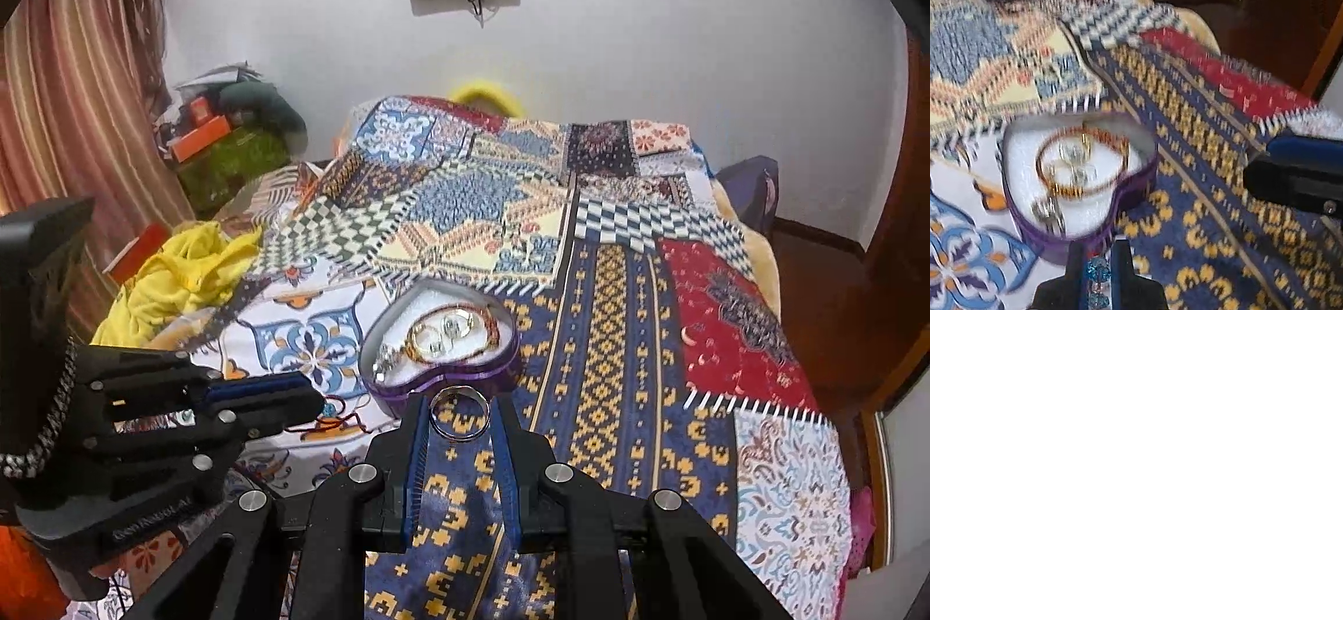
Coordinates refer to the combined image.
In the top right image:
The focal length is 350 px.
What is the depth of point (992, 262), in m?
0.189
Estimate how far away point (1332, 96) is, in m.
1.065
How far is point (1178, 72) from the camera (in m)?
0.319
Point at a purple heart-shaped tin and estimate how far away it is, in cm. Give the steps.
Location: (1134, 189)
Endpoints: (1004, 190), (1149, 184)
Size in the image = sqrt((1149 - 1004)^2 + (190 - 184)^2) = 145 px
Actual size ≈ 8.9 cm
Distance from the camera = focal length * actual size / size in the image = 350 * 8.9 / 145 = 21.5 cm
